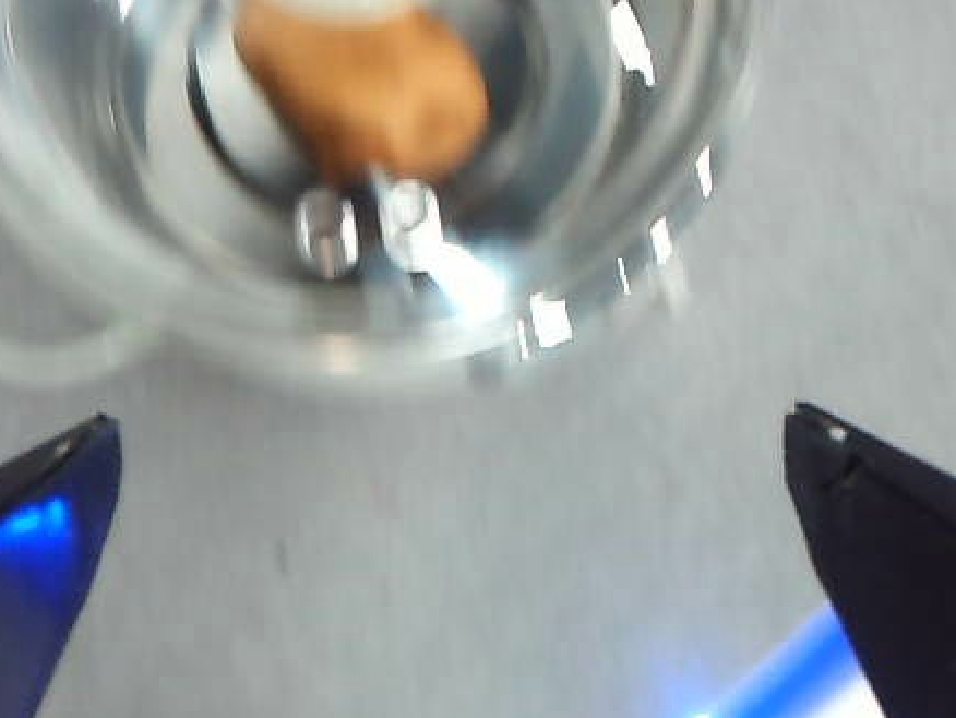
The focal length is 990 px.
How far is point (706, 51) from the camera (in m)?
0.294
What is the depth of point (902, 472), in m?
0.109
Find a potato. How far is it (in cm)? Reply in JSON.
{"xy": [361, 90], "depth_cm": 31.4}
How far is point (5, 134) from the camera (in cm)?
27.8
